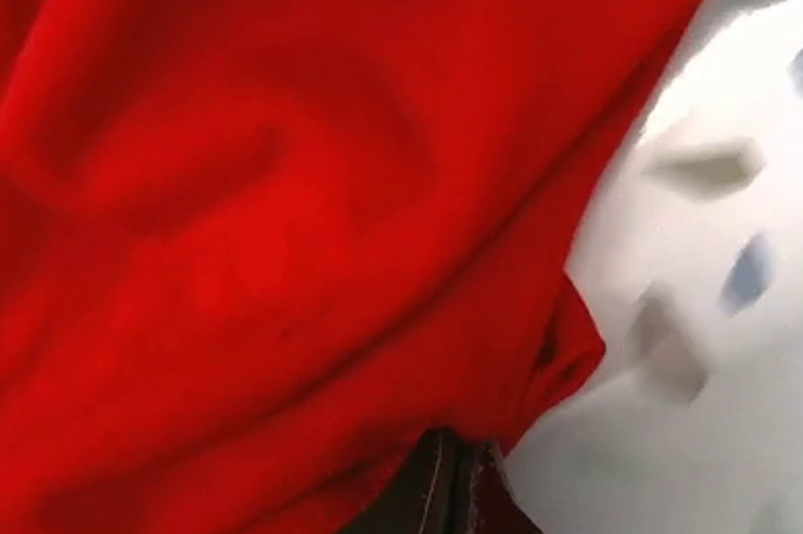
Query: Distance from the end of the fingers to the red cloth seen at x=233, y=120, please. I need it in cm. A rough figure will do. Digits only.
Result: 7
